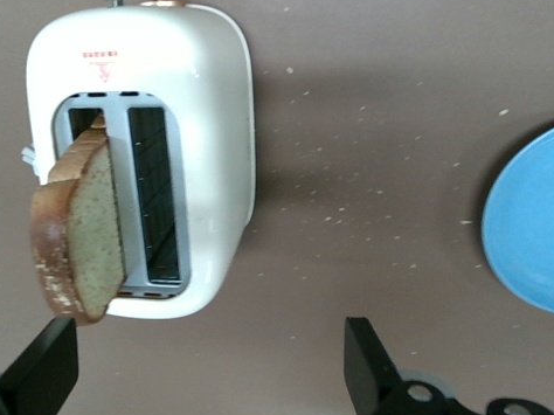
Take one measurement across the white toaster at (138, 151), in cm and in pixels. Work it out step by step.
Actual size ≈ 21.8 cm
Edge pixels: (138, 6), (138, 317)
Apparent size = 317 - 6 = 311 px
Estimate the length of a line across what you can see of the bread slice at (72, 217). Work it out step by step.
Actual size ≈ 10.0 cm
Edge pixels: (65, 154), (86, 323)
Apparent size = √((86 - 65)² + (323 - 154)²) = 170 px
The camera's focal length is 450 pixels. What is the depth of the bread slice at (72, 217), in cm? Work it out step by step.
Distance from the camera = focal length · actual size / apparent size = 450 · 10.0 / 170 = 26.5 cm
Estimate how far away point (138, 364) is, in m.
0.56
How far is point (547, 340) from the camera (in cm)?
46.3
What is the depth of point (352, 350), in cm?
14.0
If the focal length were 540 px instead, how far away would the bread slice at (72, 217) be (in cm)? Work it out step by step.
Distance from the camera = focal length · actual size / apparent size = 540 · 10.0 / 170 = 31.8 cm
